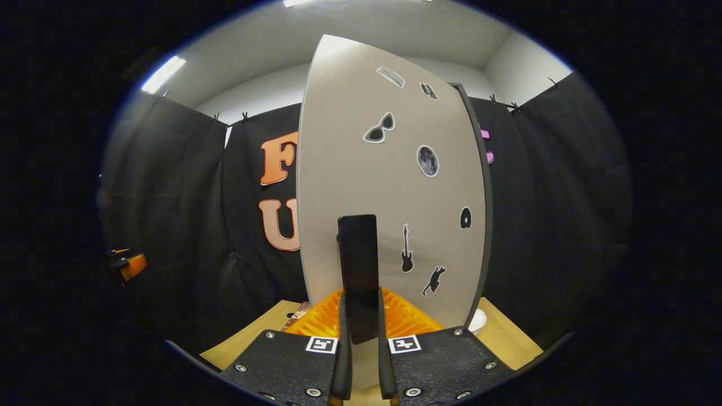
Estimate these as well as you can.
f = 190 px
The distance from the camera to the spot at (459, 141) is 30 centimeters.
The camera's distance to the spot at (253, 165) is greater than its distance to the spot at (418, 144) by 66 centimeters.
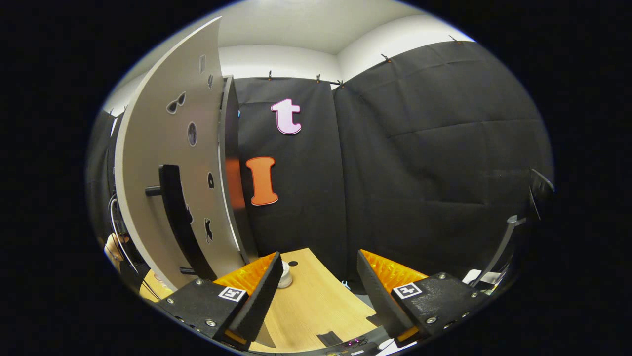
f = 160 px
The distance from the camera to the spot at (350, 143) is 106 centimeters.
